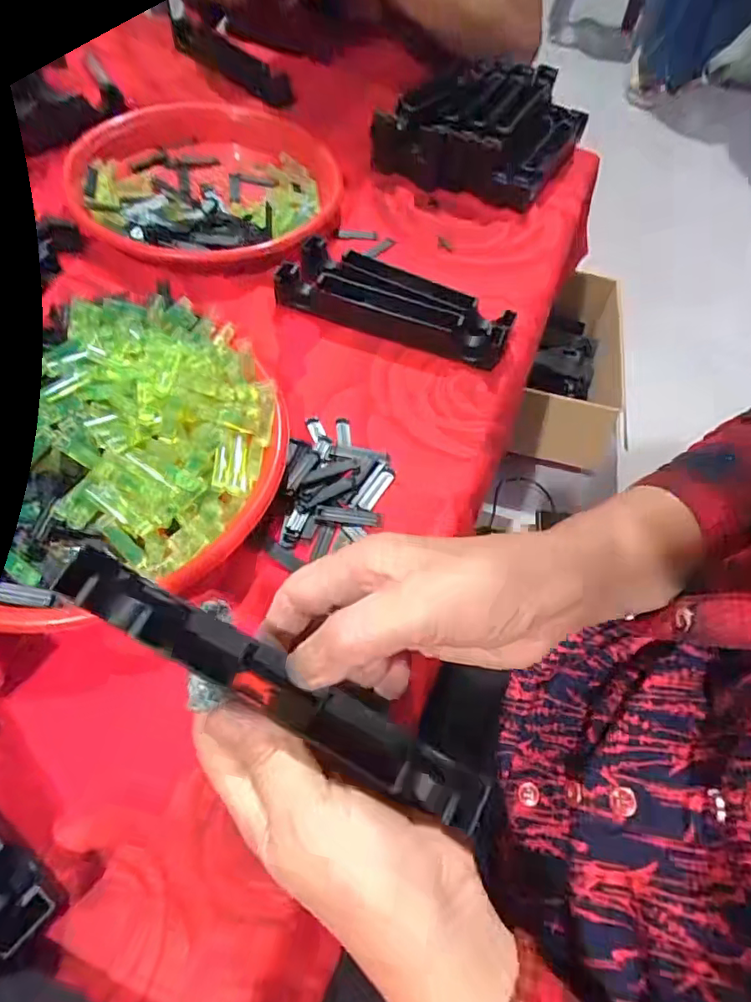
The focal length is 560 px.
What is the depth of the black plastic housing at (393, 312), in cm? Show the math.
Edge pixels: (281, 265), (507, 342)
True size ≈ 20.4 cm
Size in pixels = √((507 − 281)² + (342 − 265)²) = 239 px
Distance = focal length × true size / size in pixels = 560 × 20.4 / 239 = 47.8 cm
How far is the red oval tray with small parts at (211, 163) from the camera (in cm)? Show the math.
Edge pixels: (63, 174), (342, 193)
True size ≈ 26.9 cm
Size in pixels = √((342 − 63)² + (193 − 174)²) = 280 px
Distance = focal length × true size / size in pixels = 560 × 26.9 / 280 = 53.8 cm
